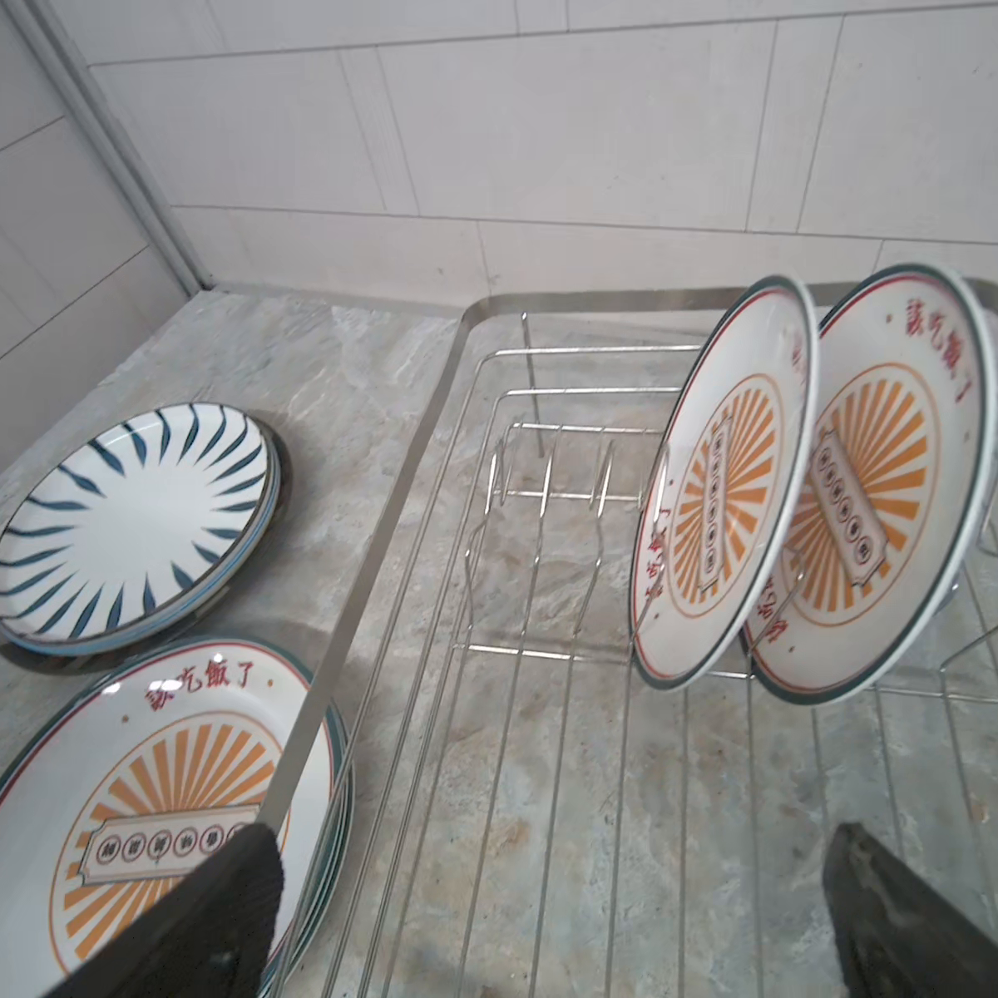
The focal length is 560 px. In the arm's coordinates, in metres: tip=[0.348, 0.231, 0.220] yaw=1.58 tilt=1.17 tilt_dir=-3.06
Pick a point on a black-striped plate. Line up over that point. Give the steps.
Black-striped plate: pixel (139, 526)
Spot straight below the gripper: (601, 967)
Error right in the image: about -0.316 m
Error up in the image: about 0.249 m
Image right, in the arm's axes = (cos(yaw), sin(yaw)) = (cos(1.58), sin(1.58)) = (-0.009, 1.000)
Image up, in the arm's axes = (-sin(yaw), cos(yaw)) = (-1.000, -0.009)
Move = error right * image right + error up * image up = -0.316 * (-0.009, 1.000) + 0.249 * (-1.000, -0.009) = (-0.246, -0.318) m
Goal = tip + move = (0.348, 0.231) + (-0.246, -0.318) = (0.102, -0.087) m
Distance to move = sqrt((-0.246)^2 + (-0.318)^2) = 0.402 m
Lined up to begin with (within 0.02 m)? 0.402 >= 0.02, so no
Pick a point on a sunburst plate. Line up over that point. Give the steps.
Sunburst plate: pixel (114, 803)
Spot straight below the gripper: (601, 967)
Error right in the image: about -0.258 m
Error up in the image: about 0.071 m
Image right, in the arm's axes = (cos(yaw), sin(yaw)) = (cos(1.58), sin(1.58)) = (-0.009, 1.000)
Image up, in the arm's axes = (-sin(yaw), cos(yaw)) = (-1.000, -0.009)
Move = error right * image right + error up * image up = -0.258 * (-0.009, 1.000) + 0.071 * (-1.000, -0.009) = (-0.069, -0.259) m
Goal = tip + move = (0.348, 0.231) + (-0.069, -0.259) = (0.279, -0.028) m
Distance to move = sqrt((-0.069)^2 + (-0.259)^2) = 0.268 m
Lined up to begin with (within 0.02 m)? 0.268 >= 0.02, so no
